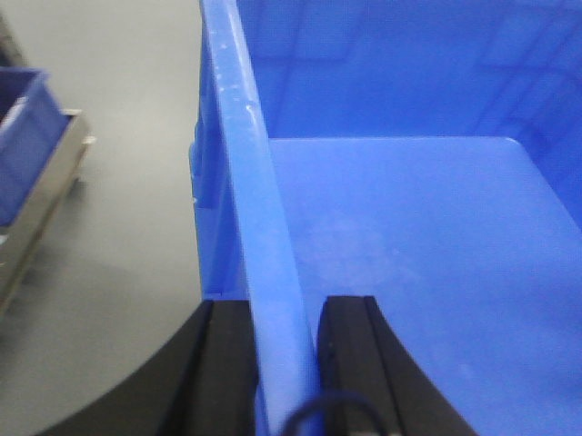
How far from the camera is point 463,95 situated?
0.35 m

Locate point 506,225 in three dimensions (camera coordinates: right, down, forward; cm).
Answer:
(19.0, 2.4, 37.9)

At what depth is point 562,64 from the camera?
0.37m

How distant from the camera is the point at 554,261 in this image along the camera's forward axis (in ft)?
1.21

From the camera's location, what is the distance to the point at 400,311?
30.3cm

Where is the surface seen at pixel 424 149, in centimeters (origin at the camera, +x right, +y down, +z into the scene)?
(12.3, -4.2, 38.5)

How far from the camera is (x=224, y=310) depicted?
106 millimetres

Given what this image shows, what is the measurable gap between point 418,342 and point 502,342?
2.51 inches

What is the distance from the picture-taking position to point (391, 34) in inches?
11.63

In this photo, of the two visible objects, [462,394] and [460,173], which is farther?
[460,173]

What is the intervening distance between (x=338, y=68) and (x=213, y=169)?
12.2 centimetres

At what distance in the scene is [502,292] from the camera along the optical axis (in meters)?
0.33

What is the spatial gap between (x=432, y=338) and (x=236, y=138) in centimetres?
24.0

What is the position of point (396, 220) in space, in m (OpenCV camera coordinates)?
(0.093, 0.018, 0.362)

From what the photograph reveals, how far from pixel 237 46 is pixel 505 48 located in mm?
266

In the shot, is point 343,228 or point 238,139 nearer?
point 238,139

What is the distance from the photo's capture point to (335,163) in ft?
1.21

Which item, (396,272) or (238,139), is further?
(396,272)

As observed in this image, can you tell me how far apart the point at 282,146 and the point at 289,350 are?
266 mm

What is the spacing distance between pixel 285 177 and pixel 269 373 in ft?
0.81

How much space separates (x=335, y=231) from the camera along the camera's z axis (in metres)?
0.34

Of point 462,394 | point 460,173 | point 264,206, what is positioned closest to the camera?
point 264,206

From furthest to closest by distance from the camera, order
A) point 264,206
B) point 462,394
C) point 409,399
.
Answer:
1. point 462,394
2. point 264,206
3. point 409,399
